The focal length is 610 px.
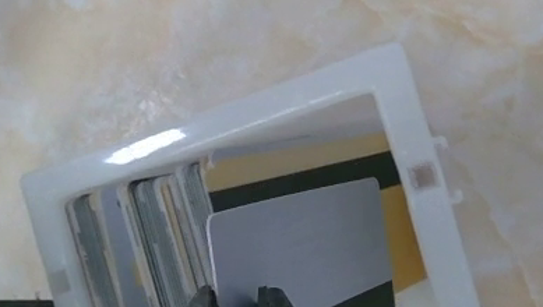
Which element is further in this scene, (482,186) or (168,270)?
(482,186)

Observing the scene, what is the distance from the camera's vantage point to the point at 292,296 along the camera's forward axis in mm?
156

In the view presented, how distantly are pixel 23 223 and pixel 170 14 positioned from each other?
117 millimetres

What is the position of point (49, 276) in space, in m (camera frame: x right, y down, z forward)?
(-0.068, 0.038, 0.180)

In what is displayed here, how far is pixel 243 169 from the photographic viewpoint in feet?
0.552

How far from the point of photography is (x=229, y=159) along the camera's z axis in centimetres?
16.9

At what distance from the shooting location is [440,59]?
0.230 m

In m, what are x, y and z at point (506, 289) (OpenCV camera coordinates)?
(0.087, 0.051, 0.221)

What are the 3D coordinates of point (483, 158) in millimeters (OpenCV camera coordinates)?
(78, 2, 225)

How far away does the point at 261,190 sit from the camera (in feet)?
0.544

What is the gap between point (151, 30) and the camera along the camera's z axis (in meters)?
0.261

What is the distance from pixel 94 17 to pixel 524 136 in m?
0.183

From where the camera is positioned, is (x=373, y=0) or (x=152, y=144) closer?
(x=152, y=144)

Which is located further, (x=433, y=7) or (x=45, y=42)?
(x=45, y=42)

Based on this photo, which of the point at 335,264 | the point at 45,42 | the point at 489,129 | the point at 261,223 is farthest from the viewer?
the point at 45,42

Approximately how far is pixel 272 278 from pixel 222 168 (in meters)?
0.035

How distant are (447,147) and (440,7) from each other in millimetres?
52

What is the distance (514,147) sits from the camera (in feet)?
0.730

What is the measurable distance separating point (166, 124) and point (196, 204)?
0.092m

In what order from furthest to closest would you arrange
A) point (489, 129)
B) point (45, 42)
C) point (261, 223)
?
1. point (45, 42)
2. point (489, 129)
3. point (261, 223)

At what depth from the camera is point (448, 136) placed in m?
0.228

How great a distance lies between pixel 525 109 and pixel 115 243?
151mm

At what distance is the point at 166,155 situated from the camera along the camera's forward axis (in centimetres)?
17.4
